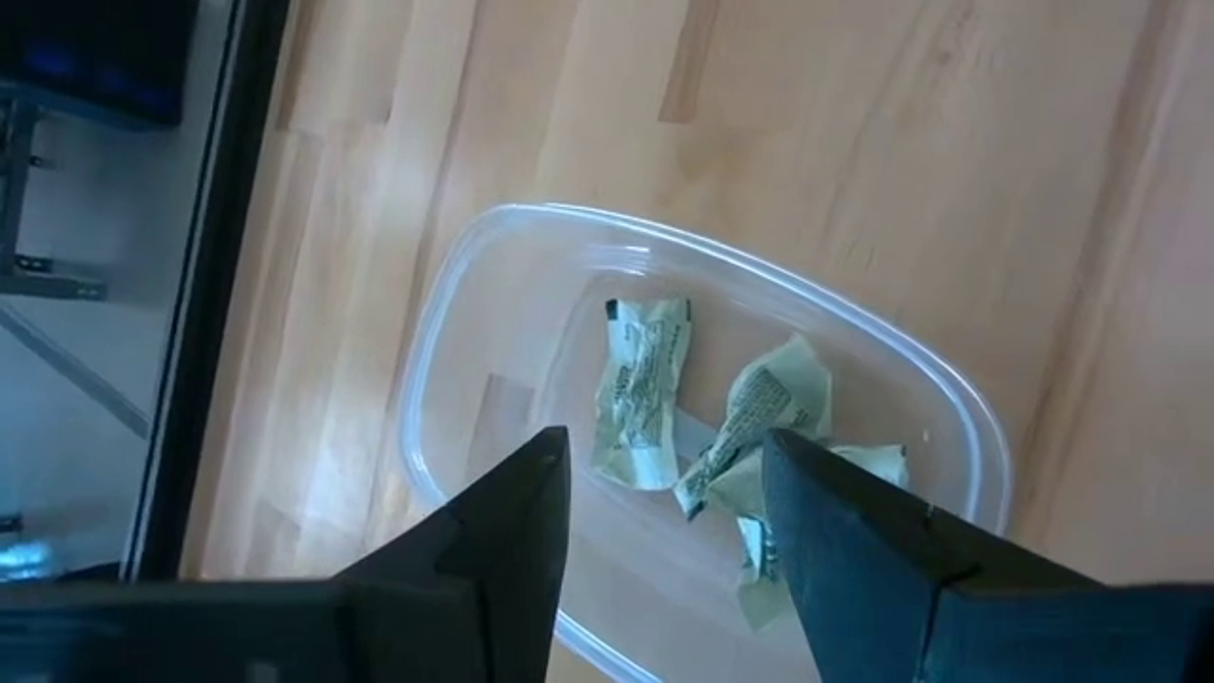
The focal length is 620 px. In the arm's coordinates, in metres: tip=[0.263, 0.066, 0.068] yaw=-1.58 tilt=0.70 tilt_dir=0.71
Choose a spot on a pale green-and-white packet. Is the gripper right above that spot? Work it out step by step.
Pale green-and-white packet: at (634, 461)
Going straight down, the gripper lands at: (749, 451)
Error right in the image ≈ -0.039 m
Error up in the image ≈ -0.003 m
Image right, in the arm's axes = (cos(yaw), sin(yaw)) = (cos(-1.58), sin(-1.58)) = (-0.009, -1.000)
Image up, in the arm's axes = (-sin(yaw), cos(yaw)) = (1.000, -0.009)
Move = error right × image right + error up × image up = -0.039 × (-0.009, -1.000) + (-0.003) × (1.000, -0.009) = (-0.003, 0.039) m
New position = tip + move = (0.263, 0.066) + (-0.003, 0.039) = (0.260, 0.105) m
Length of the move = √((-0.003)² + 0.039²) = 0.039 m
Lined up (within 0.02 m)? 0.039 ≥ 0.02, so no
